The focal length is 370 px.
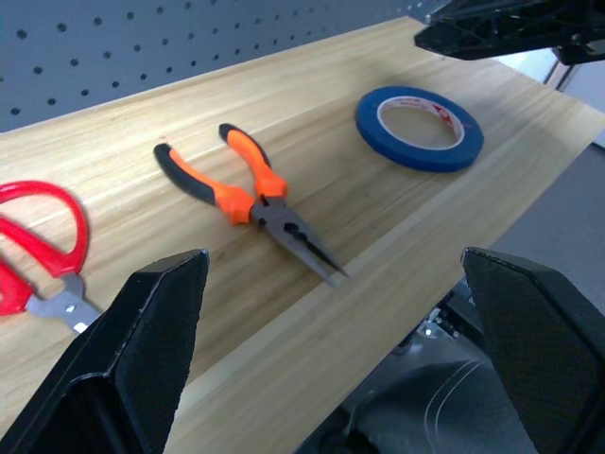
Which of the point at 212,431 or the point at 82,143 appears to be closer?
the point at 212,431

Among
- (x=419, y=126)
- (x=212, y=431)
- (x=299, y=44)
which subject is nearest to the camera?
(x=212, y=431)

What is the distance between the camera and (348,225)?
25.4cm

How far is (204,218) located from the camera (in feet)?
0.79

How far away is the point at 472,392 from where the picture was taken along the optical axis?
0.863 ft

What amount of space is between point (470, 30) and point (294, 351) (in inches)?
8.56

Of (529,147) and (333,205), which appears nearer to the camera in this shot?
(333,205)

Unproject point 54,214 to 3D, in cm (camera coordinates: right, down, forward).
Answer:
(-15.0, -1.0, 22.6)

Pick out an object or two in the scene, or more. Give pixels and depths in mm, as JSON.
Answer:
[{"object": "blue tape", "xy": [418, 128], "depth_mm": 337}]

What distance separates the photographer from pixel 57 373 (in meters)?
0.06

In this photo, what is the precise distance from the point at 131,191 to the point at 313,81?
0.687ft

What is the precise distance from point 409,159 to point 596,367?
25.0 centimetres

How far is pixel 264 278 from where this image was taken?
219 millimetres

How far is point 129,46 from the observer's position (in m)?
0.29

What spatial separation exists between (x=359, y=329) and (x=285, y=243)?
64 millimetres

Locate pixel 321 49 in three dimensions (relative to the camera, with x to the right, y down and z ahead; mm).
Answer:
(24, -199, 410)

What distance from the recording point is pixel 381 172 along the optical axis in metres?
0.29

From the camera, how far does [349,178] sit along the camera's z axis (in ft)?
0.93
